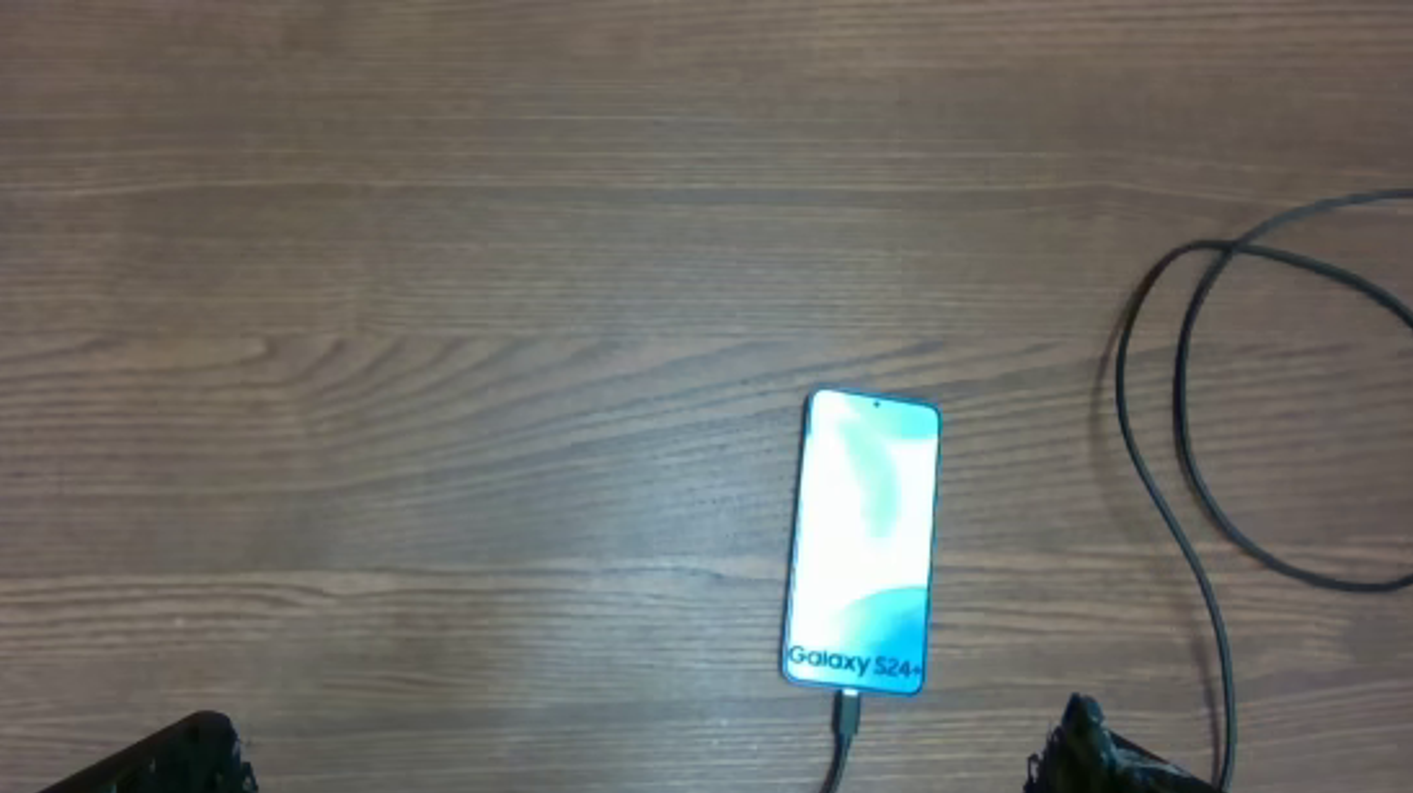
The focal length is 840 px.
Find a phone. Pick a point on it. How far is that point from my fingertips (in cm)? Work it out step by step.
Where the fingertips would meet: at (647, 762), depth ≈ 9.5 cm
Phone: at (864, 538), depth ≈ 44.6 cm
Ahead = object depth - fingertip depth = 44.6 - 9.5 = 35.1 cm
Right of the fingertips ≈ 11.1 cm
Down from the fingertips ≈ 0.5 cm
Distance = sqrt(ahead^2 + right^2 + down^2) = sqrt(35.1^2 + 11.1^2 + 0.5^2) = 36.8 cm
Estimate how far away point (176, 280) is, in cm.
44.1
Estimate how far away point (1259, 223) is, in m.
0.522
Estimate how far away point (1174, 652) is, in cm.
46.2
